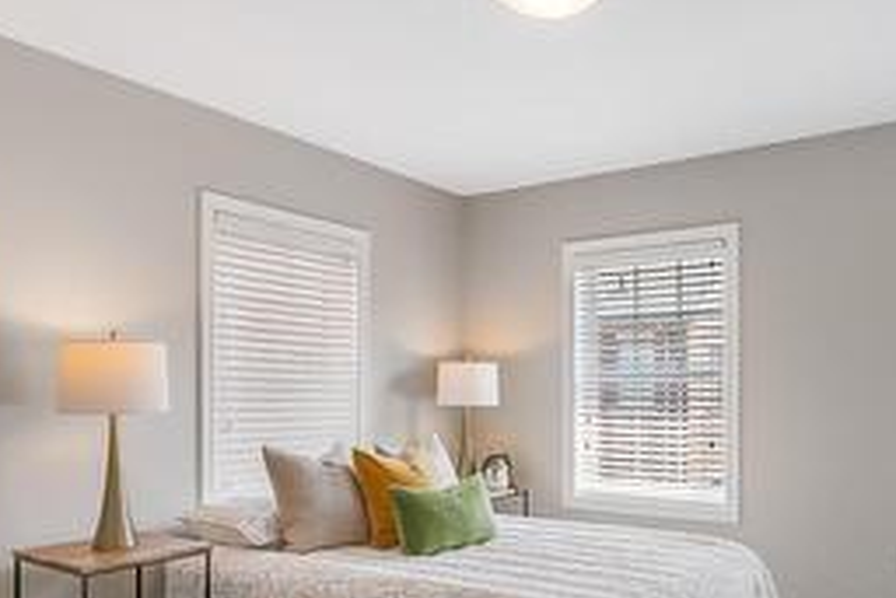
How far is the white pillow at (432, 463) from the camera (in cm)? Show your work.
Endpoints: (420, 436), (446, 487)
Actual span ≈ 27.0 cm
Apparent span = √((446 - 420)² + (487 - 436)²) = 57 px
Focal length ≈ 820 px
Depth = focal length · actual span / apparent span = 820 · 27.0 / 57 = 388.4 cm
